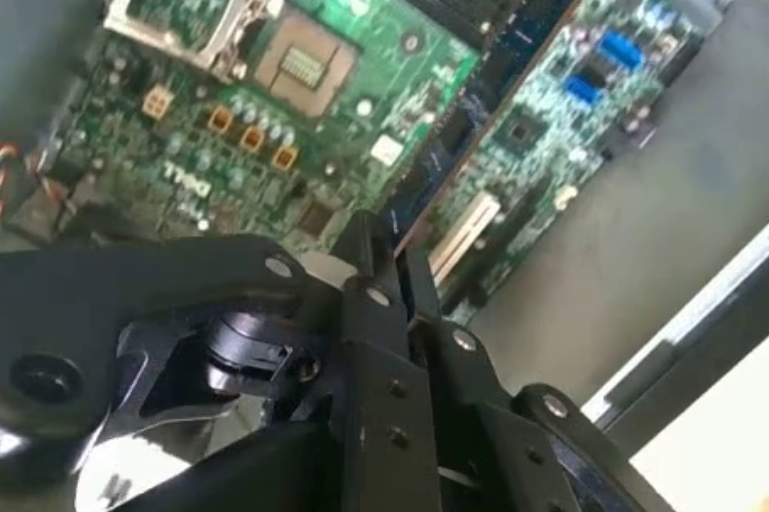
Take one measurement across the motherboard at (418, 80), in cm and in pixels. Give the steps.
Actual size ≈ 26.7 cm
Edge pixels: (103, 24), (651, 123)
Size in the image = √((651 - 103)² + (123 - 24)²) = 557 px
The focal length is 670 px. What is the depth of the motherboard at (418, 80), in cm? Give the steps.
Distance from the camera = focal length × actual size / size in the image = 670 × 26.7 / 557 = 32.1 cm
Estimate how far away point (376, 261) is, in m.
0.145
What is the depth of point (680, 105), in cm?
32.0
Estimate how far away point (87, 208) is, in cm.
33.6
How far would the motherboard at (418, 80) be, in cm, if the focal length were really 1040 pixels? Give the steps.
Distance from the camera = focal length × actual size / size in the image = 1040 × 26.7 / 557 = 49.9 cm
